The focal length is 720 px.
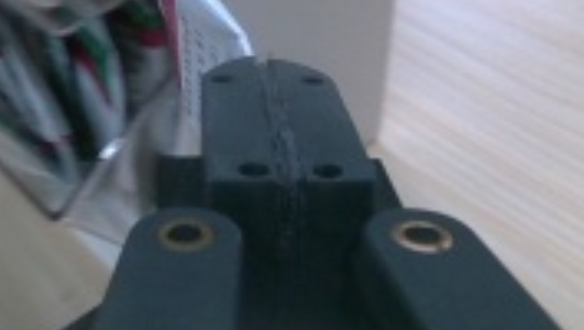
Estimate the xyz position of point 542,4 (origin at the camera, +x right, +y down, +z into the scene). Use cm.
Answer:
(13.0, -8.5, 38.7)

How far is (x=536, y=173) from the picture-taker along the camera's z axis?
1.020 feet

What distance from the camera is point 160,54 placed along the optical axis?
7.97 inches

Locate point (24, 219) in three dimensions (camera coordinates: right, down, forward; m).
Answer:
(-0.112, 0.023, 0.293)

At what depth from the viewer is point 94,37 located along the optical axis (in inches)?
7.84

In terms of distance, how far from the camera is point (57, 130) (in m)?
0.208

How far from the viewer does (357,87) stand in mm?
283

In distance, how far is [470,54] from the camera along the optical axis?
36.2cm

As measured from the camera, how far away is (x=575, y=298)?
10.77 inches

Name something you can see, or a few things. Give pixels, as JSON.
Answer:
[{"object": "small sachet", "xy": [193, 18]}]

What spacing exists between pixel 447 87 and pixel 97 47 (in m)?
0.194

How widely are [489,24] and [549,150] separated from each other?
87 mm

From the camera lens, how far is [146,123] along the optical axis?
8.03 inches

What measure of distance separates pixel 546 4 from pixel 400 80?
0.100 m
